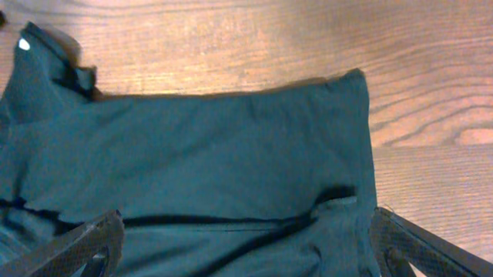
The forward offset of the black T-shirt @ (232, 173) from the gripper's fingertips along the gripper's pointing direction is 21 cm.
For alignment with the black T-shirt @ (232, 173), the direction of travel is left.
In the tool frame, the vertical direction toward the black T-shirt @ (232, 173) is down.
